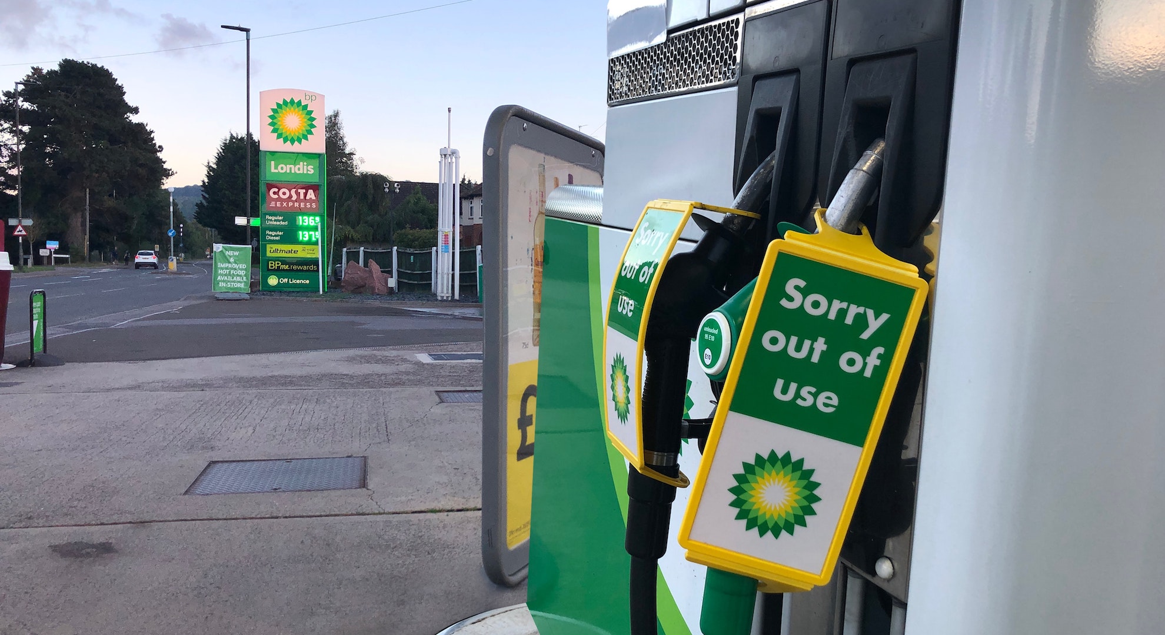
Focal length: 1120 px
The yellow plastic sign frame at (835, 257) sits 87 centimetres from the camera.
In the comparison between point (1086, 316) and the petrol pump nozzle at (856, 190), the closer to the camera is point (1086, 316).
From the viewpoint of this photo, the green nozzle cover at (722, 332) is 90 centimetres away.
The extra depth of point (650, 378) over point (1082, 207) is 23 centimetres.
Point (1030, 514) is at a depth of 82 centimetres.
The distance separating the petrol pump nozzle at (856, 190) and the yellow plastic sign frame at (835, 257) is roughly 9 centimetres.
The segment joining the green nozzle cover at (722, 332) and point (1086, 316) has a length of 27 centimetres.
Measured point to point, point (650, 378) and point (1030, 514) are 34 centimetres apart.
